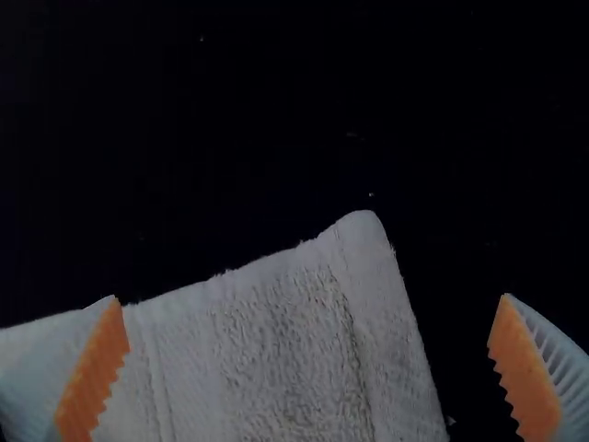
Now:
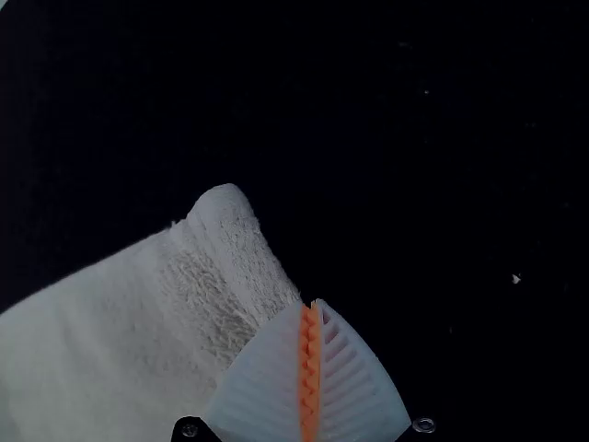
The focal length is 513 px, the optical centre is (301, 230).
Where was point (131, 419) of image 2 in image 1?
out of view
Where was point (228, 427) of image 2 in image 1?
out of view
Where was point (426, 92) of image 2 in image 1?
[371, 194]
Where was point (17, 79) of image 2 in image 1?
out of view
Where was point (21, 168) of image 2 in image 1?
out of view
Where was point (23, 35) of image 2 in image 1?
out of view
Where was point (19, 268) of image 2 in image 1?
out of view
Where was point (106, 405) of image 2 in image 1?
out of view
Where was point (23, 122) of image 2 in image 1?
out of view
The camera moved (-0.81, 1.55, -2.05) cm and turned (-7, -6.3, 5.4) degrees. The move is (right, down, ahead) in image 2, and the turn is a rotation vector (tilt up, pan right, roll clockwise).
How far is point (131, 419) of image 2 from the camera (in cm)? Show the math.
Match in image 1: out of view, so can't triangulate
Estimated depth ≈ 19.6 cm
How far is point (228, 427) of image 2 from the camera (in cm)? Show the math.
Match in image 1: out of view, so can't triangulate
Estimated depth ≈ 10.6 cm
